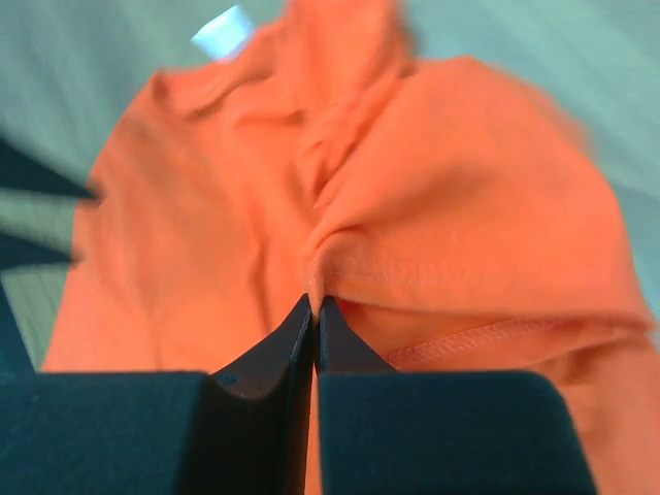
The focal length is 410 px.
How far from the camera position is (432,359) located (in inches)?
7.13

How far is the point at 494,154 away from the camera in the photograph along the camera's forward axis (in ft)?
0.579

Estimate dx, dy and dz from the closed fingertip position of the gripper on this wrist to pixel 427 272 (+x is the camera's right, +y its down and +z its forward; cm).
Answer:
(4.6, -1.0, 2.7)

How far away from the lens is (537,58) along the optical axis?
7.79 inches

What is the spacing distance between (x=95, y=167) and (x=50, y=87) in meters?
0.113

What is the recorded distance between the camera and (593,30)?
188mm

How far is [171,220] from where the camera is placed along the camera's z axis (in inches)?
11.66

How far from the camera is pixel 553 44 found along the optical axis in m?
0.195

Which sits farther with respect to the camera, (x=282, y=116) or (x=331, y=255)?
(x=282, y=116)

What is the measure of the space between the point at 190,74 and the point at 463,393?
0.311 metres

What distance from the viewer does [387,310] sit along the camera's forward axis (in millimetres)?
179

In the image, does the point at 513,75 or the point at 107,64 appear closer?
the point at 513,75

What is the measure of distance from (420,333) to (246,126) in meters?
0.162

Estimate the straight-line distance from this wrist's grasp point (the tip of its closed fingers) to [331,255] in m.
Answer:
0.029

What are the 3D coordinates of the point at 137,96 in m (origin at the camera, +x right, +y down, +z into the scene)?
(-0.148, -0.117, 0.307)

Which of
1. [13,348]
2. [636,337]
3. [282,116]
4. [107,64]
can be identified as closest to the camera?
[636,337]

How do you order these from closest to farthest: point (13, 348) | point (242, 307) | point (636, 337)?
1. point (636, 337)
2. point (242, 307)
3. point (13, 348)

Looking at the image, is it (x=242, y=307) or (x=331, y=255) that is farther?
(x=242, y=307)

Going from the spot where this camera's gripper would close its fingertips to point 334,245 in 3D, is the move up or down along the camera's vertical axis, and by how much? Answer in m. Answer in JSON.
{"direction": "up", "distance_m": 0.021}

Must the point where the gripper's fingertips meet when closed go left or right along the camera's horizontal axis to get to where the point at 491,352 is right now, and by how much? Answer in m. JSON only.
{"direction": "right", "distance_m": 0.074}

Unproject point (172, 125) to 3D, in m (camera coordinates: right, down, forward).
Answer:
(-0.116, -0.091, 0.294)

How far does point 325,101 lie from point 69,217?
27.0 centimetres

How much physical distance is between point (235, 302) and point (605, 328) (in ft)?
0.666

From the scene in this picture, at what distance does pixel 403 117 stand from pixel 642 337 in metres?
0.137

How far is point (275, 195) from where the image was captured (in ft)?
0.790

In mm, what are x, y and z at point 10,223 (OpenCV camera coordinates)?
(-317, -27, 397)

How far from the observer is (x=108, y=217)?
1.062 feet
